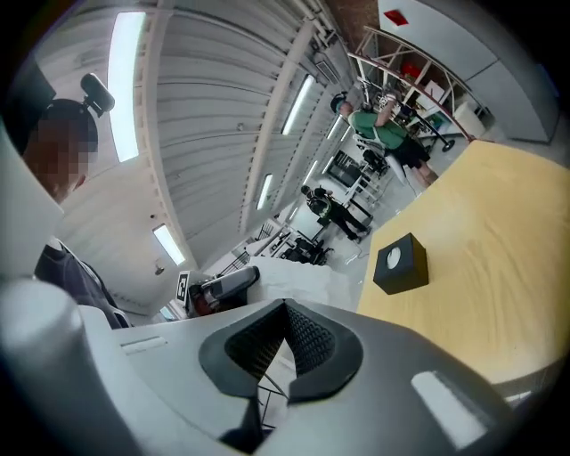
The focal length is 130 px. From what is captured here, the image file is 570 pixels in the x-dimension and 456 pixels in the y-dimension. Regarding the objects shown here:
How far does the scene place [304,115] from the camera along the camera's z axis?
2782mm

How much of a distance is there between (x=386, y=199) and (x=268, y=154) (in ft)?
9.68

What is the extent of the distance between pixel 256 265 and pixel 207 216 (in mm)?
3007

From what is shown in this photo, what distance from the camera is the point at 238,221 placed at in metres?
4.02

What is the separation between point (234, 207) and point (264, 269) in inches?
137.15

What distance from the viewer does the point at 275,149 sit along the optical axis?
2962 millimetres

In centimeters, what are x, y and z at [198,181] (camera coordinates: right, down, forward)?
(-141.7, -83.6, 193.1)

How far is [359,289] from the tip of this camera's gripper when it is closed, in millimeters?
1893

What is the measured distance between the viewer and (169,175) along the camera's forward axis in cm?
143.3

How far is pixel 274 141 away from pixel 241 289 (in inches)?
130.66

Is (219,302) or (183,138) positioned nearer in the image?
(219,302)

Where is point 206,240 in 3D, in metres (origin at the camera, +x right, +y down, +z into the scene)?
(-2.027, 0.233, 3.223)

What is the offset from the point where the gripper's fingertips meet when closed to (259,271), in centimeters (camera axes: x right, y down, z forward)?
(-2.9, 0.5, 8.6)

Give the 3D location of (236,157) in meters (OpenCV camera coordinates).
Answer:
(-0.894, -1.401, 2.264)

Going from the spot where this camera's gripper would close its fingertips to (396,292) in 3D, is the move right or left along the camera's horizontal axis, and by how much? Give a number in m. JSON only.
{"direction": "right", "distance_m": 0.289}

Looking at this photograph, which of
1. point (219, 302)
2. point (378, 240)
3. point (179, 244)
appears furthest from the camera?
point (179, 244)

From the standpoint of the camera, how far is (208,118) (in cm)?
133.3

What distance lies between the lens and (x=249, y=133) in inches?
81.65

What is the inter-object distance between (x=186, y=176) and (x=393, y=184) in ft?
14.52

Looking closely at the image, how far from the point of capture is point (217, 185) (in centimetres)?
237.8

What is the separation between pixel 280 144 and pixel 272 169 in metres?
0.71

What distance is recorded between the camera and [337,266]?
280.6 centimetres

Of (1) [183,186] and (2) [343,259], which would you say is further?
(2) [343,259]

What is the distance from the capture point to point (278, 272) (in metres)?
0.18

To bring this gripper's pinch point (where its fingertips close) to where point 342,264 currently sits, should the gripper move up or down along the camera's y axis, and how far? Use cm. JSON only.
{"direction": "down", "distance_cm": 62.4}

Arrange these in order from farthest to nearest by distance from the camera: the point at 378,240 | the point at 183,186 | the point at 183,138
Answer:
the point at 183,186
the point at 183,138
the point at 378,240

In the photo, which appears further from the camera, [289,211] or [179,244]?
[289,211]
